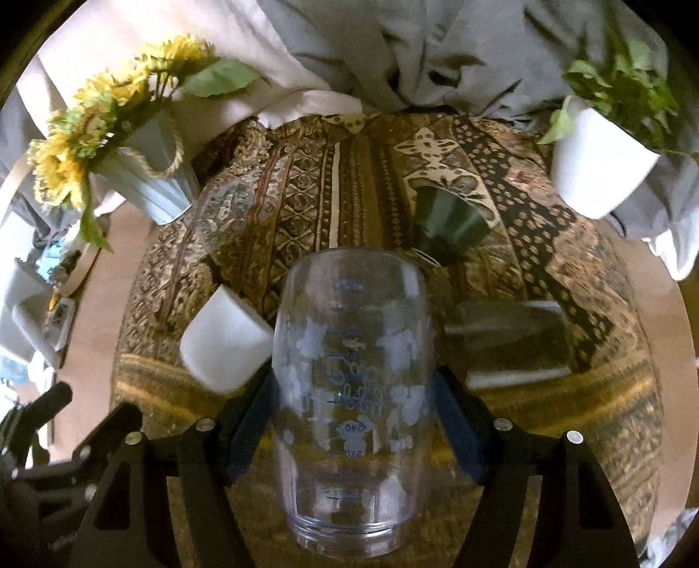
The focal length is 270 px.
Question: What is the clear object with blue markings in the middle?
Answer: It looks like a clear baby bottle or similar container with measurement marks.

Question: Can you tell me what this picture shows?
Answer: A black gripper is around a clear container with blue markings above a table covered in patterned cloth, with a few cups, yellow flowers and a green potted plant around it.

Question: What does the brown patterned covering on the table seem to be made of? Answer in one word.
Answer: Fabric

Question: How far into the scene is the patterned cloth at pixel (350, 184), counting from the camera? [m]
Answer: Approx. 0.297m.

